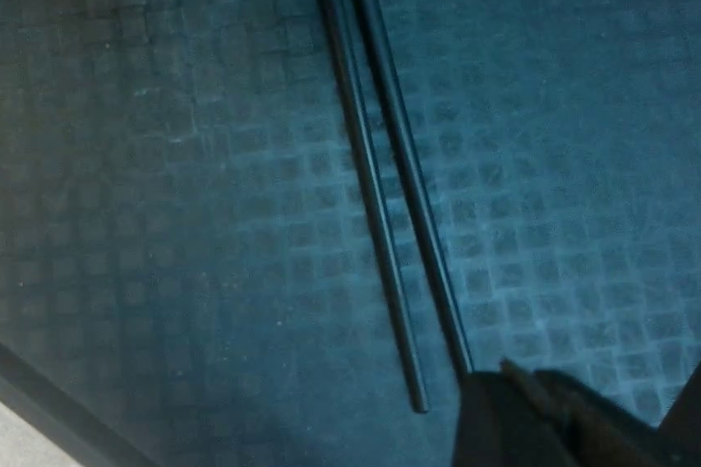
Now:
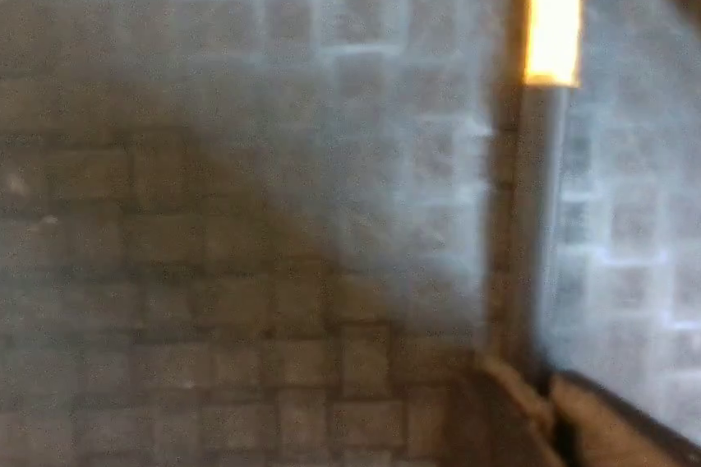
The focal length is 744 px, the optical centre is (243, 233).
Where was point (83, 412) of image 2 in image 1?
out of view
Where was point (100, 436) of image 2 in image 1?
out of view
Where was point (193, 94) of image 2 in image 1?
out of view
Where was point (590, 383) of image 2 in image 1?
on the gripper
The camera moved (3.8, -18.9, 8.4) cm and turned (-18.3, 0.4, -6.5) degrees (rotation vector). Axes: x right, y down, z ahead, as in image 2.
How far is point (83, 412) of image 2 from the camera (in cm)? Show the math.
Same point in image 1: out of view, so can't triangulate
Depth by eye: about 12.2 cm
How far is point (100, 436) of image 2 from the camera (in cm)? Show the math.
Same point in image 1: out of view, so can't triangulate
Depth by eye: about 12.3 cm
